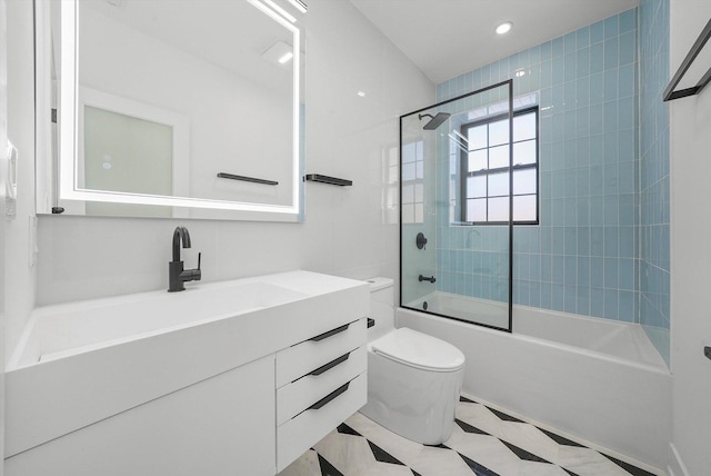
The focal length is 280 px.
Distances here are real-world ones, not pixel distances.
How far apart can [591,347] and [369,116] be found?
232cm

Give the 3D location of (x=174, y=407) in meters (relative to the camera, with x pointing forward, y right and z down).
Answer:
(0.68, -0.43, 0.41)

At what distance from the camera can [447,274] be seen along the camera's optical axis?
2475 millimetres

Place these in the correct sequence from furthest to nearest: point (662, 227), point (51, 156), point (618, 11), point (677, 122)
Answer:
point (618, 11) > point (662, 227) > point (677, 122) > point (51, 156)

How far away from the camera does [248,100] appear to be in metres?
1.41

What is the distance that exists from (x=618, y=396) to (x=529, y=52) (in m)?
2.60

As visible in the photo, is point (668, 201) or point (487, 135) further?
point (487, 135)

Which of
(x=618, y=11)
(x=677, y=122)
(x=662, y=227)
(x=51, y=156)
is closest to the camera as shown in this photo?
(x=51, y=156)

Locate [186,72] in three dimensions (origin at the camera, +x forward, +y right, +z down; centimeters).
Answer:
(121, -73, -71)

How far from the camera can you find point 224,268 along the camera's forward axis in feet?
4.27

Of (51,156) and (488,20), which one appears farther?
(488,20)

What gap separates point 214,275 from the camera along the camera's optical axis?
1266mm

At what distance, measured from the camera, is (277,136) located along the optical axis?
1.53 m

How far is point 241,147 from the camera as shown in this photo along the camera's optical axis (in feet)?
4.57

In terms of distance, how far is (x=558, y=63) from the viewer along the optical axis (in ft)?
7.52

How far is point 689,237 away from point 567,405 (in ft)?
3.50

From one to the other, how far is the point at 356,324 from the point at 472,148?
5.51 feet

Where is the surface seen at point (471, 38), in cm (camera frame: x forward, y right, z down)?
(229, 94, -162)

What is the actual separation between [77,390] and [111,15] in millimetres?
1252

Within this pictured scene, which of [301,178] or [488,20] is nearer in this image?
[301,178]

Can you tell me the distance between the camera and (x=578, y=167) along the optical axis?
2.23 m

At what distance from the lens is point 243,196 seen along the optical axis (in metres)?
1.39

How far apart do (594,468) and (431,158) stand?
2.11 metres
